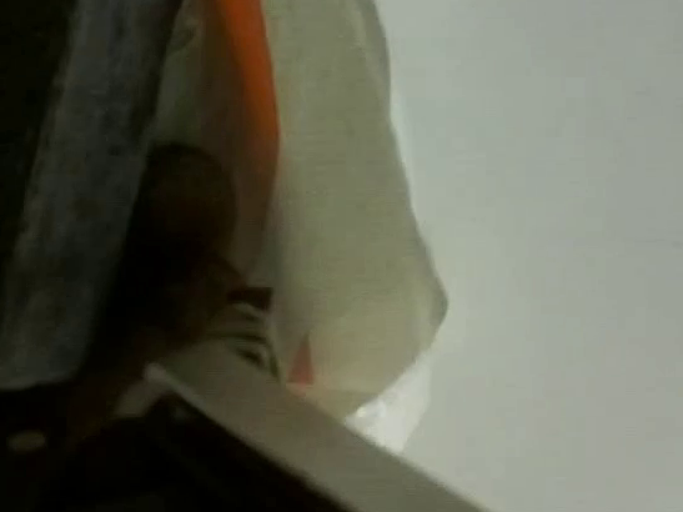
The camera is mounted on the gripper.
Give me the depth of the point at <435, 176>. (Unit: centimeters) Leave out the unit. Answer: 23.3
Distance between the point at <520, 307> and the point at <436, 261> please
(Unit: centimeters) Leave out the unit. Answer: 2.4
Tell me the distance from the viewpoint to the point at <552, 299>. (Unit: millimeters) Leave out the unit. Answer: 232
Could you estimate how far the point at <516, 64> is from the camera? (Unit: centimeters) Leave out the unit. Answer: 22.1
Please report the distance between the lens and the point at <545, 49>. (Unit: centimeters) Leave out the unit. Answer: 21.8
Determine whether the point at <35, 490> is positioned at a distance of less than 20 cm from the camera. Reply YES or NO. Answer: YES
